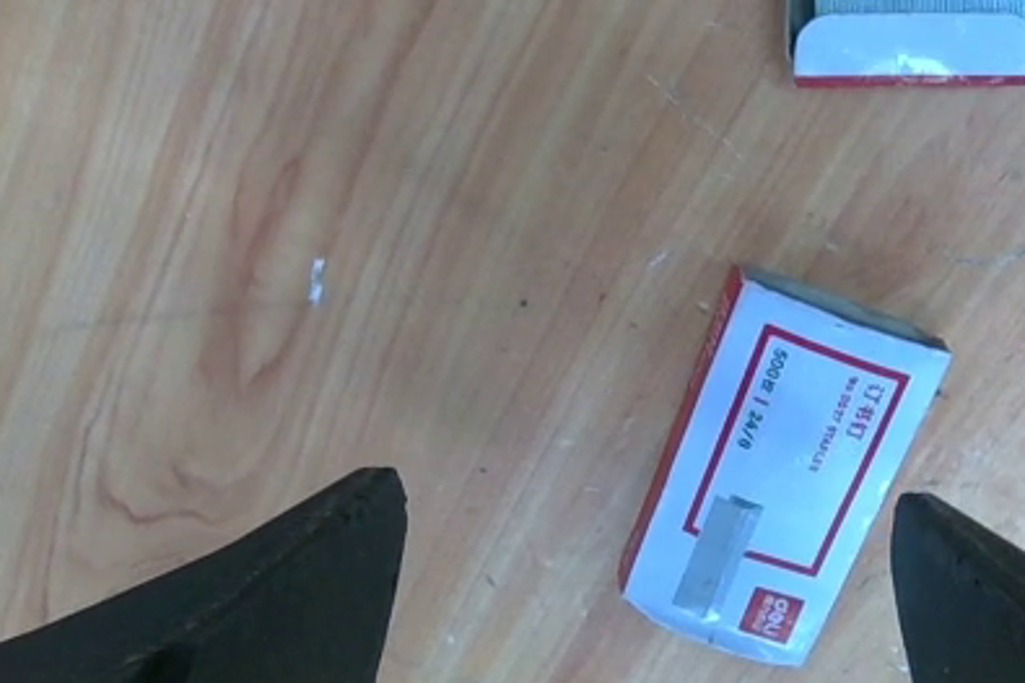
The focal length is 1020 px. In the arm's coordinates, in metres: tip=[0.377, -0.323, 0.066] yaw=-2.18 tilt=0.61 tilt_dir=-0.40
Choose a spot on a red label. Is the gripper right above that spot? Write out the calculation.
Red label: at (823, 429)
Where the gripper would land: (674, 423)
Error right in the image ≈ 0.027 m
Error up in the image ≈ 0.002 m
Image right, in the arm's axes = (cos(yaw), sin(yaw)) = (cos(-2.18), sin(-2.18)) = (-0.572, -0.820)
Image up, in the arm's axes = (-sin(yaw), cos(yaw)) = (0.820, -0.572)
Move = error right · image right + error up · image up = 0.027 · (-0.572, -0.820) + 0.002 · (0.820, -0.572) = (-0.014, -0.023) m
New position = tip + move = (0.377, -0.323) + (-0.014, -0.023) = (0.363, -0.346) m
Distance to move = √((-0.014)² + (-0.023)²) = 0.027 m
Lined up (within 0.02 m)? 0.027 ≥ 0.02, so no
